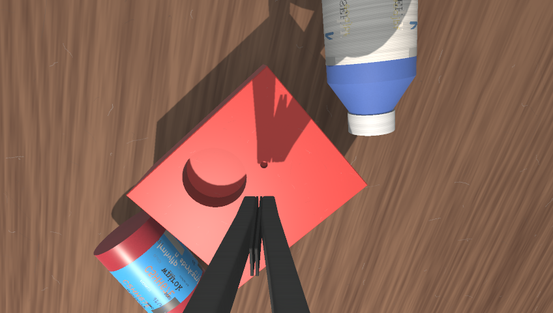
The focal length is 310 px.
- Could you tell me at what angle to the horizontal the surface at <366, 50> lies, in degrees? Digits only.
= 24
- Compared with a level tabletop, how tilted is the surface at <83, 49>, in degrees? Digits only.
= 0
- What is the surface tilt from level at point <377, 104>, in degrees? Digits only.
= 33
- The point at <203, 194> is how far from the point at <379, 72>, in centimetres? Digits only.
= 12.9
